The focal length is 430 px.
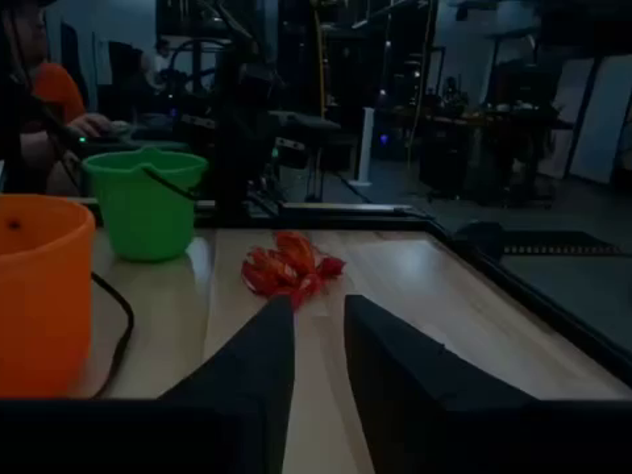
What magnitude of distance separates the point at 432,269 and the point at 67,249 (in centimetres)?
50.0

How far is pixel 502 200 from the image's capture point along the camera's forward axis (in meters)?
4.847

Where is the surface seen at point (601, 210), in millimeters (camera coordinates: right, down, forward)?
(3058, -290, 4824)

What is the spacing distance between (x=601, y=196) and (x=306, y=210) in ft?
19.038

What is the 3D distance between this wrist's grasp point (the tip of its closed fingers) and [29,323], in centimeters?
25.2

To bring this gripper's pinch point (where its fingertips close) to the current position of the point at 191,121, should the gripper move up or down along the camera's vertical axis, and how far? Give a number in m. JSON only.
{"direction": "up", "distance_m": 0.173}

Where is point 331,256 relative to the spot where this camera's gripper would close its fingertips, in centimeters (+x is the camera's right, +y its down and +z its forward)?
(2.0, 1.0, 54.3)

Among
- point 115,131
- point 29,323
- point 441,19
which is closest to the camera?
point 29,323

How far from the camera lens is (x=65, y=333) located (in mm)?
302

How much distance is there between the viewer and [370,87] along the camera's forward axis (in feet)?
18.003

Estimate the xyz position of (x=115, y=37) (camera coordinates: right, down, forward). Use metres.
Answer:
(-2.474, -2.459, 5.037)

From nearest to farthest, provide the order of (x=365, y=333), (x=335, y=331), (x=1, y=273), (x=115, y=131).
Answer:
(x=365, y=333)
(x=1, y=273)
(x=335, y=331)
(x=115, y=131)

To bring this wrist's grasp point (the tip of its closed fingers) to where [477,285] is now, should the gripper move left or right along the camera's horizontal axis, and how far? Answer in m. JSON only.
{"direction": "right", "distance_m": 0.217}

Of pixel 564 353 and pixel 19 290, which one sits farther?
pixel 564 353

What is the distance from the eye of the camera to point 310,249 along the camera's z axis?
573 mm

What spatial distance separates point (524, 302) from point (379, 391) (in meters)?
0.533

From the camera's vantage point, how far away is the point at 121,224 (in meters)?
0.533

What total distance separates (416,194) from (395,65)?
1712 mm

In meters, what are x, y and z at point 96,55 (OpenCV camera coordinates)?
(-2.717, -2.246, 5.048)

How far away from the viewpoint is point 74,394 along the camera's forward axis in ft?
1.045

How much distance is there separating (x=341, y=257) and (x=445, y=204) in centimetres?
420.3

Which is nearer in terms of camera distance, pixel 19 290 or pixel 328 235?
pixel 19 290

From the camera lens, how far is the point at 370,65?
541.5 centimetres

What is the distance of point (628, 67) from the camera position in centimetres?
551.1

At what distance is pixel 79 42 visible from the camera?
499.3cm

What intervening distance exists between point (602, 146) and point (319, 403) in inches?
260.66
